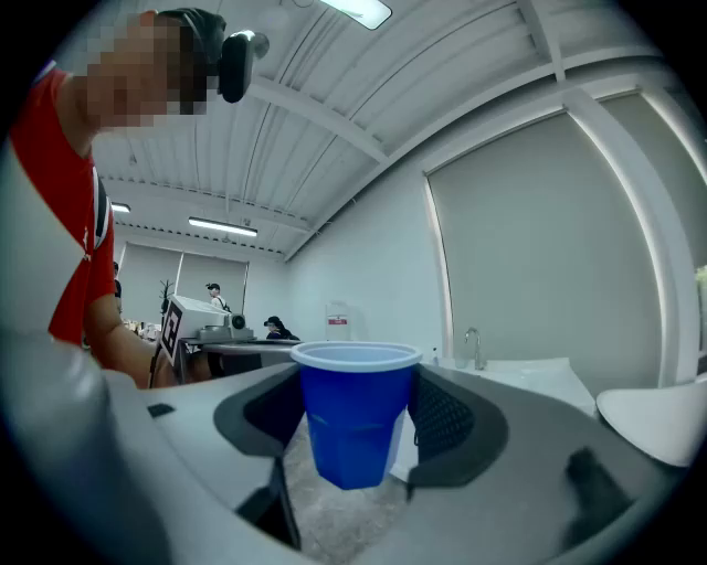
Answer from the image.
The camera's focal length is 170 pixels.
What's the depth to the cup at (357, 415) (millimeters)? 61 mm
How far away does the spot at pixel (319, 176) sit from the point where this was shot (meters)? 1.891 m
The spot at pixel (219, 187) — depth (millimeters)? 1802 mm
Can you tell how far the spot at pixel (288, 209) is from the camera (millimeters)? 2509 mm
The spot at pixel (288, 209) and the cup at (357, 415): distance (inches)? 116.6 in
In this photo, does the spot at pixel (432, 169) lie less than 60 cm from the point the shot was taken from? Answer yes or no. No
